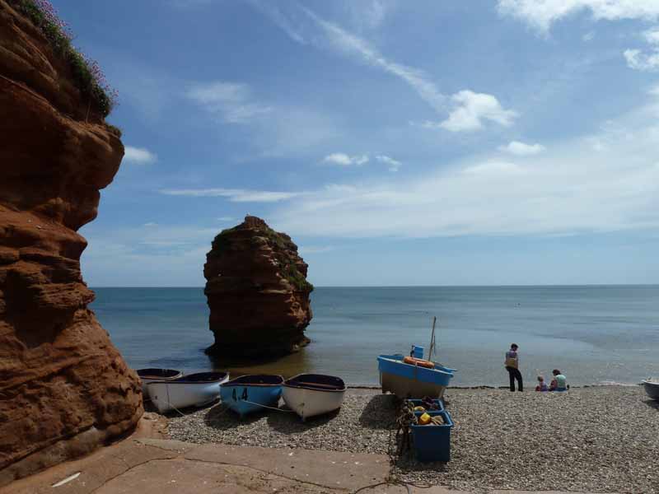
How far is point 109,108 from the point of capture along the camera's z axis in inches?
478

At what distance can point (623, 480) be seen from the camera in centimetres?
937

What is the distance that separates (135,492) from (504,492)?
7068mm

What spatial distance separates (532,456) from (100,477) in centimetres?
949

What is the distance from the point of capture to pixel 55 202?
1049 cm

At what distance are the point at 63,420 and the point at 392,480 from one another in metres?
7.02

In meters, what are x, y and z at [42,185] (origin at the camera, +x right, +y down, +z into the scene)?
(-6.70, -1.43, 10.30)

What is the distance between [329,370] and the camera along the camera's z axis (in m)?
30.6

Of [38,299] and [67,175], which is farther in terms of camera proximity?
[67,175]

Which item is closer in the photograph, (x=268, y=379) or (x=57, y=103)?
(x=57, y=103)

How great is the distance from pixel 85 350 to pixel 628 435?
1442cm

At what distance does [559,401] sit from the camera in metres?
17.2

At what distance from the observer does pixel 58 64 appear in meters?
10.5

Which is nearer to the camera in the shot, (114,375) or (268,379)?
(114,375)

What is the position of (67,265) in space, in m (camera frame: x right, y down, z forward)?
(-6.05, 0.43, 10.20)

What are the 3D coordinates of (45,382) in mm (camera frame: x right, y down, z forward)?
(-5892, 2813, 9164)

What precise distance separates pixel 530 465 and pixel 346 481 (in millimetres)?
4273

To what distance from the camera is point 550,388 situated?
21188 millimetres

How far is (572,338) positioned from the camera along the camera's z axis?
49.4 meters

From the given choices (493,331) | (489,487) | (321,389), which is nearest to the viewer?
(489,487)

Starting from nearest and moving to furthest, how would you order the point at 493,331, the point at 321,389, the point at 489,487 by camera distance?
the point at 489,487, the point at 321,389, the point at 493,331

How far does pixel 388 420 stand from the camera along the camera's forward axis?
1405cm

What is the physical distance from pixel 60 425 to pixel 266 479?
4420 millimetres
